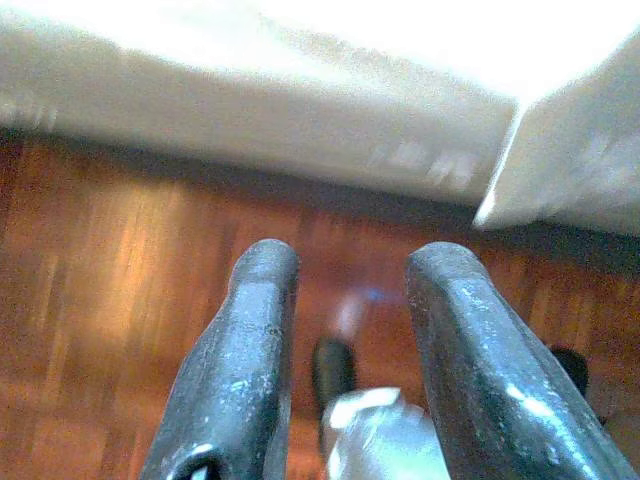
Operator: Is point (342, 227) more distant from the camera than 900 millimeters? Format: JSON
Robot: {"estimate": false}
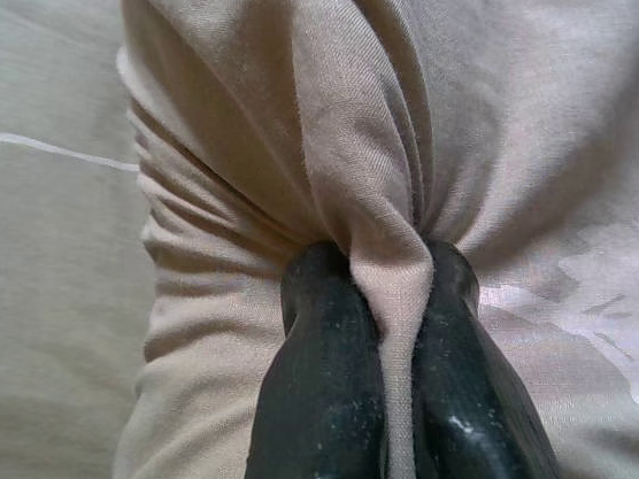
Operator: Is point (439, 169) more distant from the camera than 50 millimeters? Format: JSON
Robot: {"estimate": true}
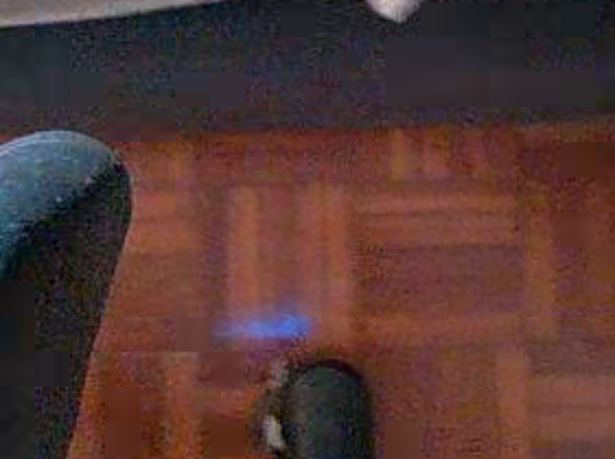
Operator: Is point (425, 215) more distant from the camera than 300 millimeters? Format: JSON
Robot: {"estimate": true}
